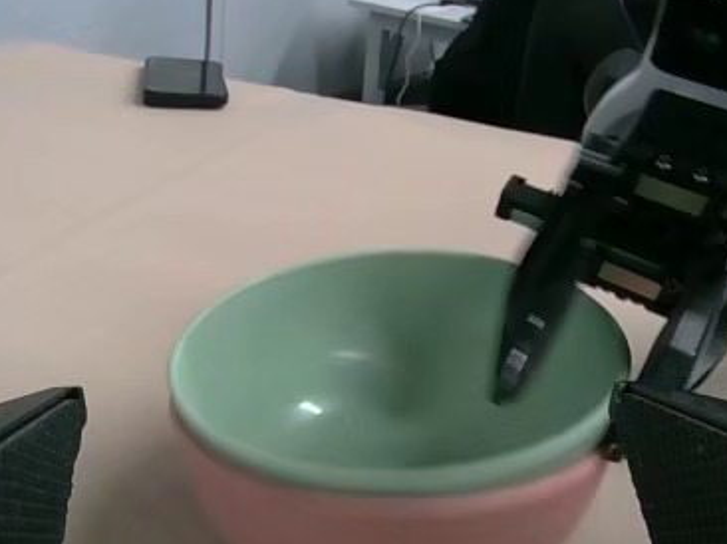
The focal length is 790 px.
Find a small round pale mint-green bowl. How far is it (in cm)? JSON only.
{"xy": [338, 374], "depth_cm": 27.4}
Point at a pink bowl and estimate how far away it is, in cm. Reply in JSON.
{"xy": [457, 533], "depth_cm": 17.4}
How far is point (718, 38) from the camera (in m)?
0.185
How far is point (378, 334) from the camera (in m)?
0.274
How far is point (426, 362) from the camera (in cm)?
26.8
